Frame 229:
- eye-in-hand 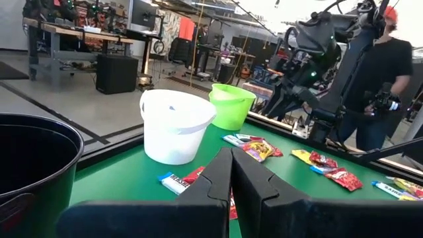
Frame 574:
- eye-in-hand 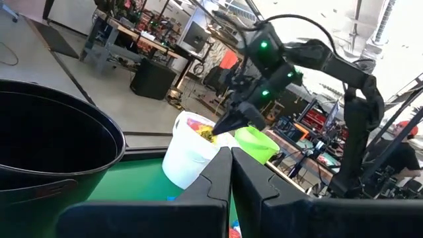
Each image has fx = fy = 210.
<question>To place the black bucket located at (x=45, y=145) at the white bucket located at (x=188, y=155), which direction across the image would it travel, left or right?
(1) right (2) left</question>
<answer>1</answer>
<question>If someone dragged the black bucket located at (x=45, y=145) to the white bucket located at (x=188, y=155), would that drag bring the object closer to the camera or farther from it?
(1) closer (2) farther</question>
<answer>2</answer>
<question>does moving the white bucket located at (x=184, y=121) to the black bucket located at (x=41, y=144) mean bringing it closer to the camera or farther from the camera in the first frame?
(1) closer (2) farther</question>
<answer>1</answer>
